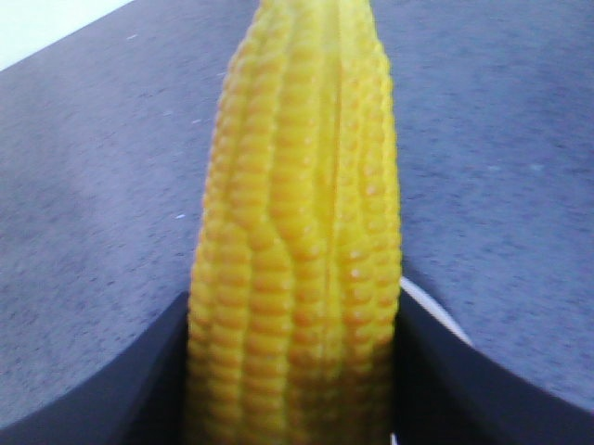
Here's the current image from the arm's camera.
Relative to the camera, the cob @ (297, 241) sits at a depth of 8.5 cm.
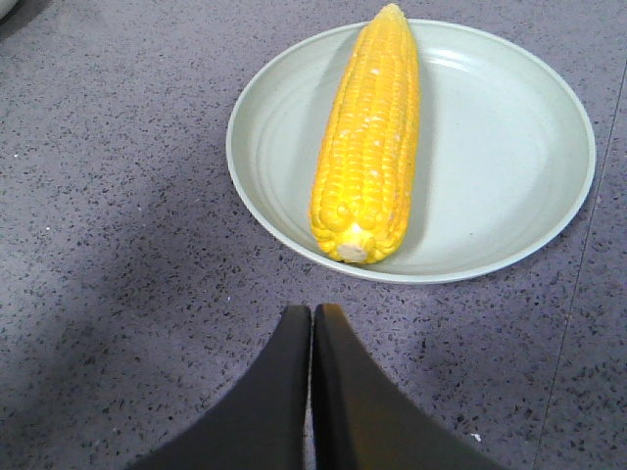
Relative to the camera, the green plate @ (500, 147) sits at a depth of 27.8 cm.
